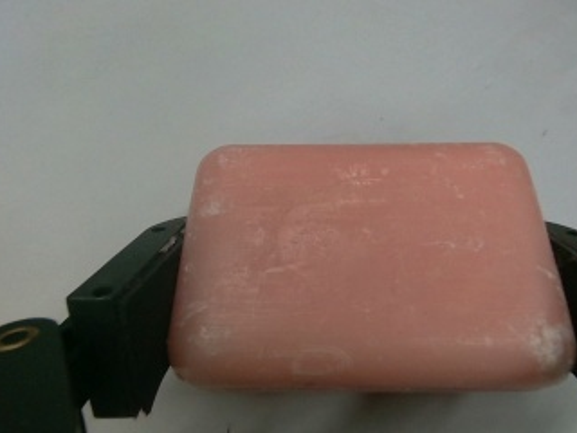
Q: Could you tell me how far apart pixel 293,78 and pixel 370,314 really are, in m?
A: 0.109 m
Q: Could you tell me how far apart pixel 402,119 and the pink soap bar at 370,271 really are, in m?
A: 0.085 m
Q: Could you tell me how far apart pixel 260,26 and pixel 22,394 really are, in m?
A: 0.153 m
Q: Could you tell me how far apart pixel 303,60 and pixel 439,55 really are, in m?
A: 0.054 m
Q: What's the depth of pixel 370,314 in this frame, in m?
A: 0.068 m
